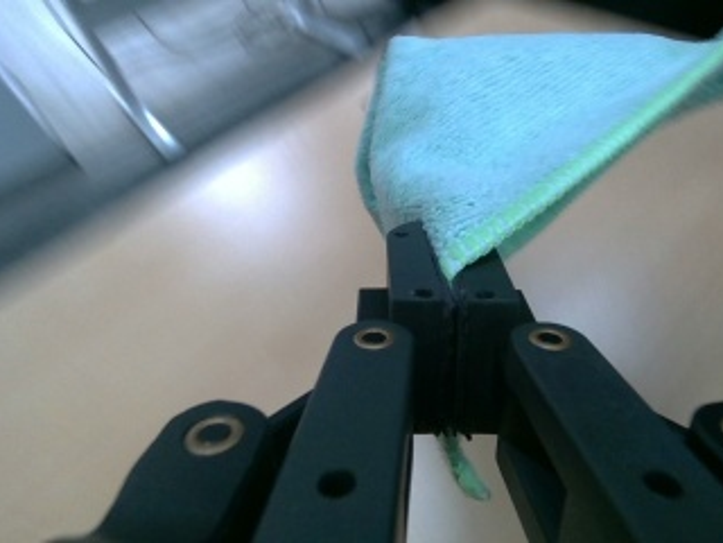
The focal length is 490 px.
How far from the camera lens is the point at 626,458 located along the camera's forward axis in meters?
0.052

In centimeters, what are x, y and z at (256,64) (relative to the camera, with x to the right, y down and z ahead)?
(-38.8, -77.4, 186.9)

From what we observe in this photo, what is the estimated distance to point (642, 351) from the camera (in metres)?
0.273

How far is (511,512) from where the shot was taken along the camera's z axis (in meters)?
0.237

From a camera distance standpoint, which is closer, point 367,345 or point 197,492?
point 197,492

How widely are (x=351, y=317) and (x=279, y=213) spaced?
123 millimetres

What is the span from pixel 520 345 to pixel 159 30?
7.166ft

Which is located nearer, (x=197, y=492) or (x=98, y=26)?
(x=197, y=492)

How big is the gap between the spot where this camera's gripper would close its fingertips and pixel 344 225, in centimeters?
27.5

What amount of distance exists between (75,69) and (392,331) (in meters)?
2.380

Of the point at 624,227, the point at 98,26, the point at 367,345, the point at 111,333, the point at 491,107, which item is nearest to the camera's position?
the point at 367,345

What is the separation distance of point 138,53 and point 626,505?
2.286 m

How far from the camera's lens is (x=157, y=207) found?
43.5cm

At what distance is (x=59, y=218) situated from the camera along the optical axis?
4.776 feet

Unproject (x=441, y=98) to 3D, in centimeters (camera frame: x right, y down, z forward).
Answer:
(2.6, -5.6, 15.6)

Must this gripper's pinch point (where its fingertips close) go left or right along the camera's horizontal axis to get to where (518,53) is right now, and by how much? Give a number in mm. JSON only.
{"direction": "right", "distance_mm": 32}

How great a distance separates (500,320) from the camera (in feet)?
0.274

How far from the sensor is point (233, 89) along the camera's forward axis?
1783 millimetres

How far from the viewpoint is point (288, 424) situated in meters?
0.071

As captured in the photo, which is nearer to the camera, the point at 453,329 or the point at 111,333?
the point at 453,329

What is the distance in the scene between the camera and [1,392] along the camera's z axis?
344 millimetres

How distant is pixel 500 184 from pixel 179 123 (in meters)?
1.767

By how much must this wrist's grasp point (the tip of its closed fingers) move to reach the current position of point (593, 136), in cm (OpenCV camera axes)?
(4.0, -3.7, 1.1)

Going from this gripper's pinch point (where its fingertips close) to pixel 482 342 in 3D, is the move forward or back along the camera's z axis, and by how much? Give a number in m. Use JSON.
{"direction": "back", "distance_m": 0.026}

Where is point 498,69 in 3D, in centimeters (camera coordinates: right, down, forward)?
(4.4, -6.5, 15.5)

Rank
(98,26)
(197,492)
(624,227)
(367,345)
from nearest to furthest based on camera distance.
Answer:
(197,492)
(367,345)
(624,227)
(98,26)

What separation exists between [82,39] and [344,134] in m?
1.707
